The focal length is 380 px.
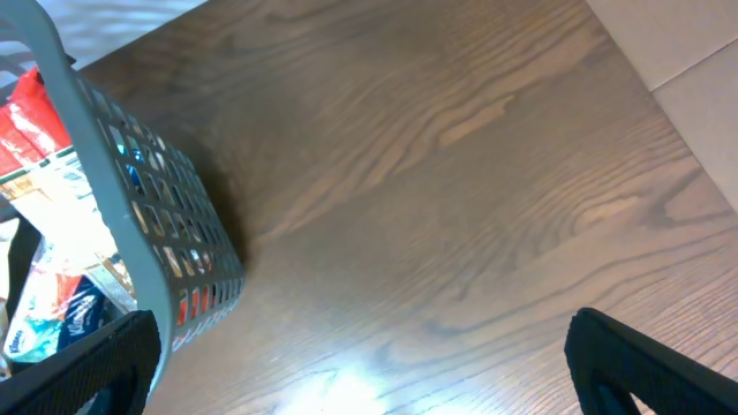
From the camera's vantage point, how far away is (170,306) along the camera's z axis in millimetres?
205

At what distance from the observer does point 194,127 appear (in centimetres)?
51.1

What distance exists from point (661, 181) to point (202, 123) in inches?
23.94

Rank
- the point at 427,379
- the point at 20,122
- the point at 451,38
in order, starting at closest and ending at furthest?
the point at 20,122 < the point at 427,379 < the point at 451,38

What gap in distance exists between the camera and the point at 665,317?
17.81 inches

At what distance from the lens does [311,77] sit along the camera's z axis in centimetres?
51.2

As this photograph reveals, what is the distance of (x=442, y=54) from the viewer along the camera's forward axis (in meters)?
0.507

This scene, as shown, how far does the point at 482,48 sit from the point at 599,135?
19.0 centimetres

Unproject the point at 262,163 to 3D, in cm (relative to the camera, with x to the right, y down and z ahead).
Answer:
(-13.8, -5.7, 50.0)

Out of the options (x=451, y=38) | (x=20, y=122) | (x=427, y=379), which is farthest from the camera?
(x=451, y=38)

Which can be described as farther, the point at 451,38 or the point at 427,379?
the point at 451,38

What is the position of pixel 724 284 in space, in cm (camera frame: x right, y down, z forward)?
(44.0, 9.6, 45.4)

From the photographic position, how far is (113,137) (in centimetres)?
29.6

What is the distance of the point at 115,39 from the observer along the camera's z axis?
52.0 cm

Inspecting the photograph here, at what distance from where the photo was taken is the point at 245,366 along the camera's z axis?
468mm

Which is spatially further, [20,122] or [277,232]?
[277,232]

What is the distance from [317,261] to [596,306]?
351 mm

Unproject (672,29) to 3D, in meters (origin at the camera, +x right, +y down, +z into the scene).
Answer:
(0.403, -0.231, 0.485)

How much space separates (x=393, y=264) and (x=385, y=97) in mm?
222

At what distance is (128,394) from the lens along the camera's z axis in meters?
0.082

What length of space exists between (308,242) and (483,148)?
25.9cm

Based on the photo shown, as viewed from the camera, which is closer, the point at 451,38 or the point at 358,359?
the point at 358,359

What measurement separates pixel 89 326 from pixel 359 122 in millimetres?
392
